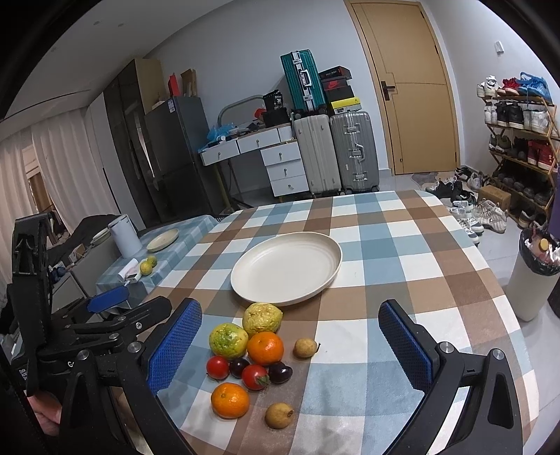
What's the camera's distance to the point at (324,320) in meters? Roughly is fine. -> About 0.3 m.
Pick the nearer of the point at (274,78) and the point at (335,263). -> The point at (335,263).
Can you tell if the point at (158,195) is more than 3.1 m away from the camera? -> Nope.
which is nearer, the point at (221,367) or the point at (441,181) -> The point at (221,367).
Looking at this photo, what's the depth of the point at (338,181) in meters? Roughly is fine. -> About 1.8 m.
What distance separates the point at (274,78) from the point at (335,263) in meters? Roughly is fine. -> About 2.3 m.
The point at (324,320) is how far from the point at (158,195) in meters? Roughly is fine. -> About 2.8 m.
